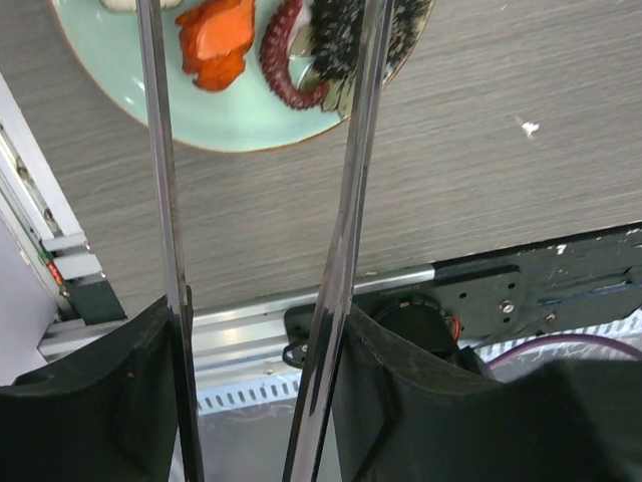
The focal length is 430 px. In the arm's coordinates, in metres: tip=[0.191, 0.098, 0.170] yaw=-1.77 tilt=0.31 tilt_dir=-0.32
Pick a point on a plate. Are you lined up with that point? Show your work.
Plate: at (239, 126)
Going straight down, the gripper lands at: (249, 153)
Gap right in the image ≈ -0.005 m
Gap up in the image ≈ 0.016 m
Image right, in the arm's axes = (cos(yaw), sin(yaw)) = (cos(-1.77), sin(-1.77)) = (-0.198, -0.980)
Image up, in the arm's axes = (-sin(yaw), cos(yaw)) = (0.980, -0.198)
Move = gap right * image right + gap up * image up = -0.005 * (-0.198, -0.980) + 0.016 * (0.980, -0.198) = (0.017, 0.002) m
New position = tip + move = (0.191, 0.098) + (0.017, 0.002) = (0.208, 0.100) m
Distance to move = sqrt(0.017^2 + 0.002^2) = 0.017 m
Lined up (within 0.02 m)? 0.017 < 0.02, so yes
